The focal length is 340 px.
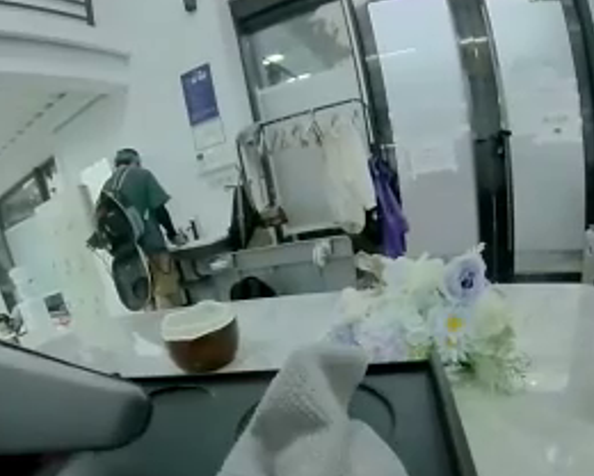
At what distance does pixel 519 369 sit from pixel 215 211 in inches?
109.70

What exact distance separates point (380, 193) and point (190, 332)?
2.208m

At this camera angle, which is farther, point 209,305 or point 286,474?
point 209,305

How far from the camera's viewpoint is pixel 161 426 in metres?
0.176

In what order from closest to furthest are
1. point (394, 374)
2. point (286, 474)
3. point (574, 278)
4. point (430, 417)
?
point (286, 474)
point (430, 417)
point (394, 374)
point (574, 278)

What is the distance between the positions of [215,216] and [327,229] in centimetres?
92.6

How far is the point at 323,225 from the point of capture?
2795mm

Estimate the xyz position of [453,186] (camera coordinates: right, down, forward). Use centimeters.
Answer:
(115.1, -41.8, 254.0)

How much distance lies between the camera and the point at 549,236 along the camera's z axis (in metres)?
2.290

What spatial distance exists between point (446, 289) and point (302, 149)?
8.464ft

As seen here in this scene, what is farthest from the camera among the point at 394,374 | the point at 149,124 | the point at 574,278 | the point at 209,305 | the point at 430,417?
the point at 149,124

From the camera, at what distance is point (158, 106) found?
9.656 ft

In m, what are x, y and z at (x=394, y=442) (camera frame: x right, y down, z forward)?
(0.045, 0.089, 0.134)

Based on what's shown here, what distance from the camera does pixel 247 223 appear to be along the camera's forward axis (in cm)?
271.6

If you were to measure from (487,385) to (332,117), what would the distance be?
98.65 inches

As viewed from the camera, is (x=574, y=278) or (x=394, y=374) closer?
(x=394, y=374)

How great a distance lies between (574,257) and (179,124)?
10.638 ft

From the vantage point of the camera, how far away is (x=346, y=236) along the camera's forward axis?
2219mm

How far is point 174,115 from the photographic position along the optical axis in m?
2.902

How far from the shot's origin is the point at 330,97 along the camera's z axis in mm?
2761

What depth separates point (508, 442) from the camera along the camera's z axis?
0.194 metres

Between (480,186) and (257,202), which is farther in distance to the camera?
(257,202)

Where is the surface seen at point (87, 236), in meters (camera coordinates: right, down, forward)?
(-1.918, -0.095, 2.962)
